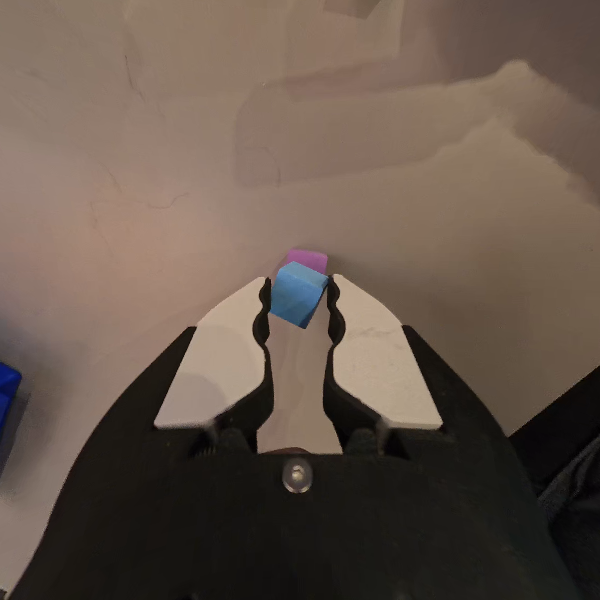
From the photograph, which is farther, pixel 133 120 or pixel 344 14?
pixel 133 120

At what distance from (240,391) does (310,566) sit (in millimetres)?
39

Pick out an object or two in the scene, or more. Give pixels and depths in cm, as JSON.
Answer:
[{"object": "grey-beige counter", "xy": [130, 162], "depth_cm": 18.0}]

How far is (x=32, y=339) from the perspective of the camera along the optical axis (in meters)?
0.228

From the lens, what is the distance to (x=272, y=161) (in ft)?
0.565

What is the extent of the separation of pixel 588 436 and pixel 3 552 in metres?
0.674

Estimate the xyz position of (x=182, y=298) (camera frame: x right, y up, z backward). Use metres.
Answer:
(-0.096, 0.001, -0.205)

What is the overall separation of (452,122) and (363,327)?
156 mm

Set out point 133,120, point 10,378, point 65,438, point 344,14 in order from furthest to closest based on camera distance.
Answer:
point 65,438 → point 10,378 → point 133,120 → point 344,14

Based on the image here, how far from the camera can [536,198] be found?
0.164m

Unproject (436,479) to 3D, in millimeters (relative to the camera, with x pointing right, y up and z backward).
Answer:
(26, -35, -49)

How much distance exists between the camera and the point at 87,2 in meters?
0.156

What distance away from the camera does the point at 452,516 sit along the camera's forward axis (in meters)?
0.044

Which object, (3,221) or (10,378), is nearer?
(3,221)

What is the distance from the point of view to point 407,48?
14.9 centimetres

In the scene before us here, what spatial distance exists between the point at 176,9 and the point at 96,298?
0.208 metres

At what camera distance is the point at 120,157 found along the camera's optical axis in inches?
7.07

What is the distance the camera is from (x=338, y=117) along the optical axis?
0.532ft
